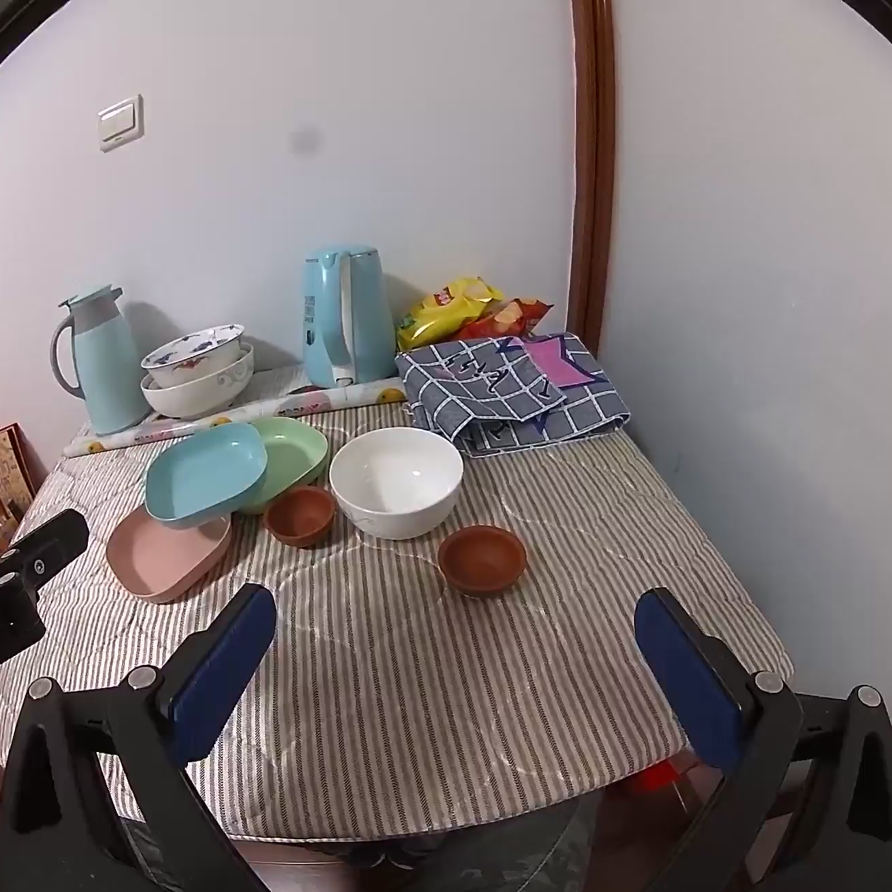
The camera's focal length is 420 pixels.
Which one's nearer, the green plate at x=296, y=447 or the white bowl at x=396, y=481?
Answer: The white bowl.
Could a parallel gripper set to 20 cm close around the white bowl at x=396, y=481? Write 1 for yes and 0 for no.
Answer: 1
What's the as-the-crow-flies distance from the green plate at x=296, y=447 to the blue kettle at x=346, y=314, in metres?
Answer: 0.191 m.
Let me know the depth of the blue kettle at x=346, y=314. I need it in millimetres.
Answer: 533 mm.
